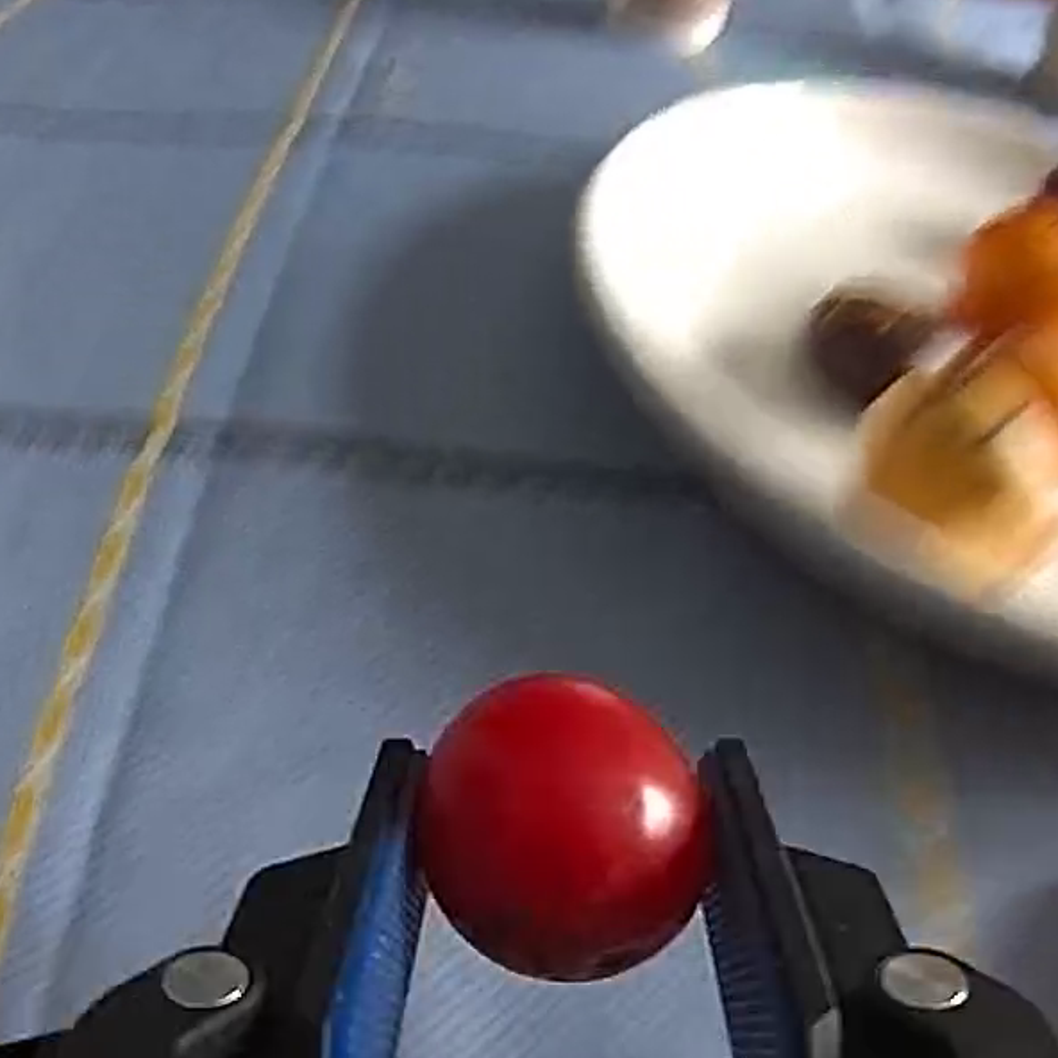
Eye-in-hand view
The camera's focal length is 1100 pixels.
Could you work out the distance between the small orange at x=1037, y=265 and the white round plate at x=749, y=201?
9.2 centimeters
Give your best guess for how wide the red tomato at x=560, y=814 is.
2.9 centimeters
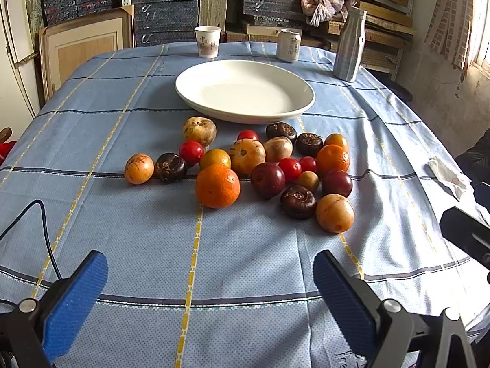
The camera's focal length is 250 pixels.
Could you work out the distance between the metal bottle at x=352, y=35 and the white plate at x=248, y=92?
34.9 centimeters
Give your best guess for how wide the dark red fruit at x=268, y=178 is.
3.6 centimeters
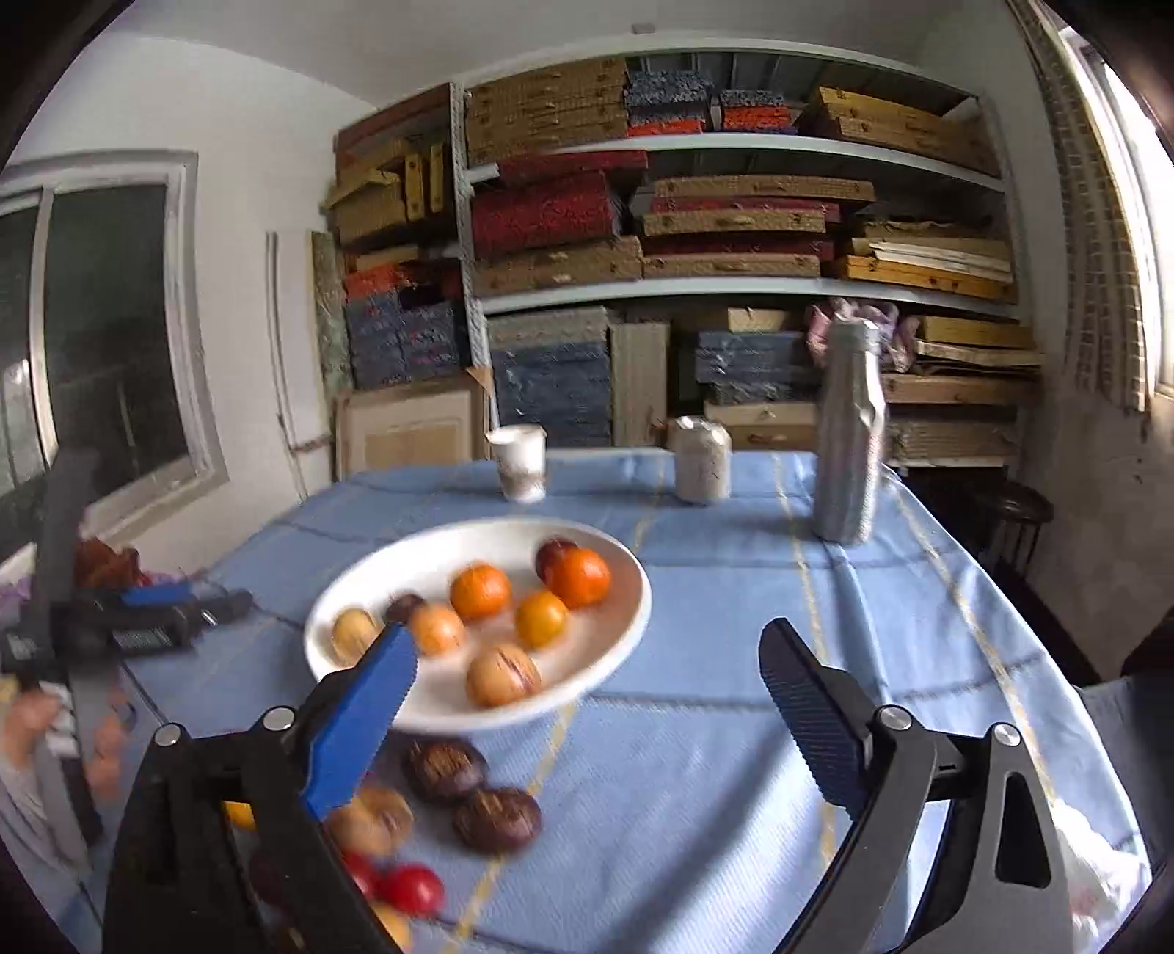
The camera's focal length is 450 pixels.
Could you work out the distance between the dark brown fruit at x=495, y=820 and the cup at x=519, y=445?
43.7 centimeters
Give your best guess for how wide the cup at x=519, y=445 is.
5.9 centimeters
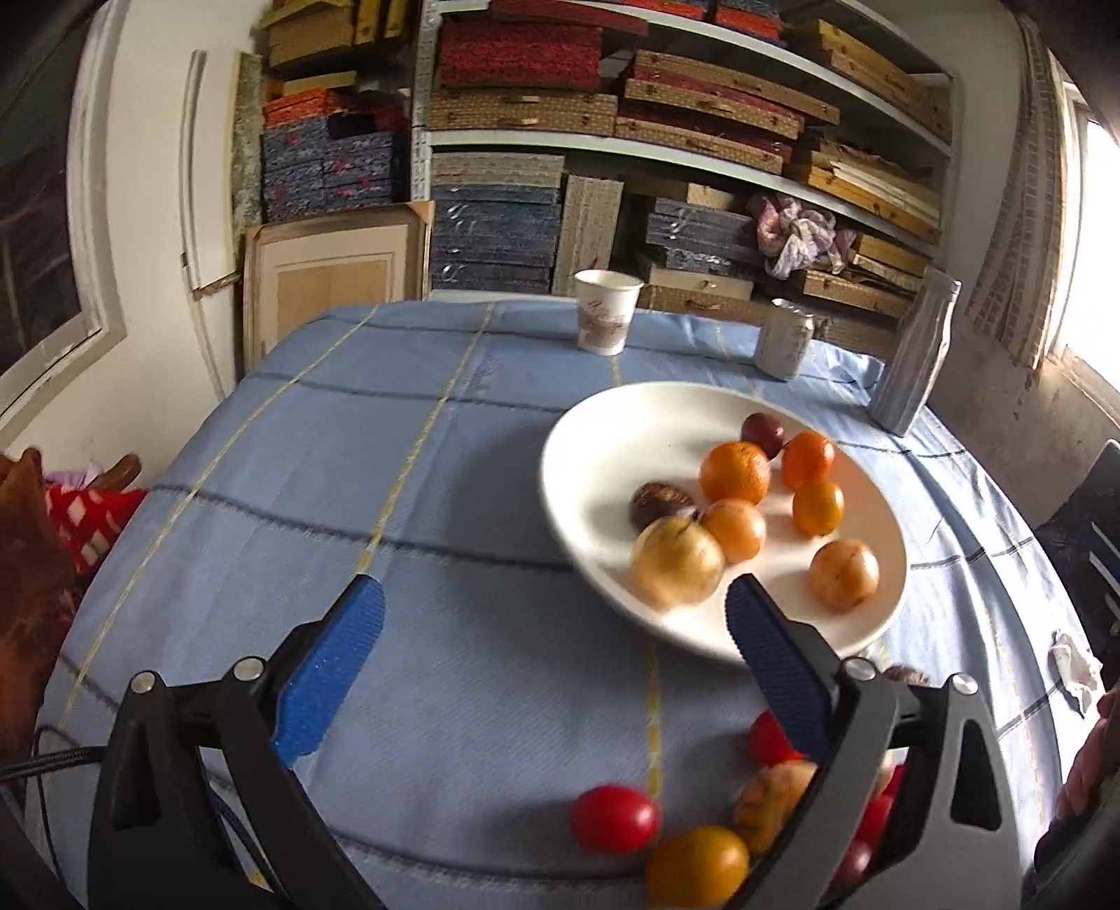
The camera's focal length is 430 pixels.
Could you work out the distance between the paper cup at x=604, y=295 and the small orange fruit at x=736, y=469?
25.5 centimeters
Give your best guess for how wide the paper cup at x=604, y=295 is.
6.0 centimeters
